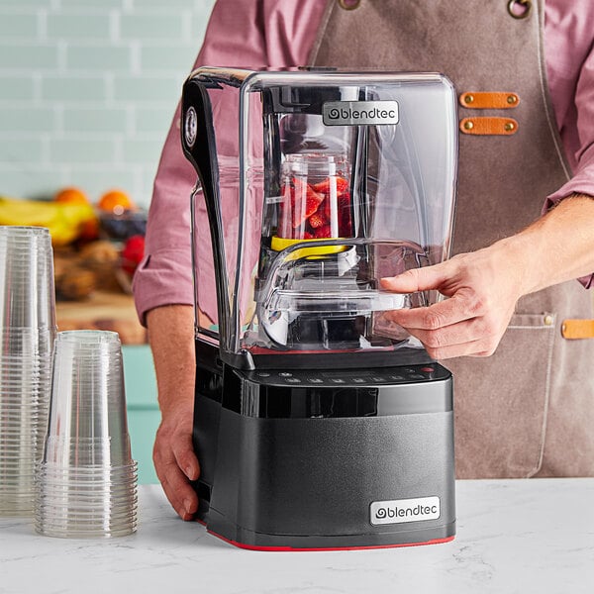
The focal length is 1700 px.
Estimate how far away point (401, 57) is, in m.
2.05
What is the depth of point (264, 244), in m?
1.58
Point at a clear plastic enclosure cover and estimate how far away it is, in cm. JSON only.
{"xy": [322, 205], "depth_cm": 159.0}
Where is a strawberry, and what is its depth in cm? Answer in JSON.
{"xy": [299, 203], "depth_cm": 158.8}
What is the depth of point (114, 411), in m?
1.55
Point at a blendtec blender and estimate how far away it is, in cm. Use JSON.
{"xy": [320, 305], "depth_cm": 158.1}
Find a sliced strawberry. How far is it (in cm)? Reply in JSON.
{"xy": [286, 213], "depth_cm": 158.8}
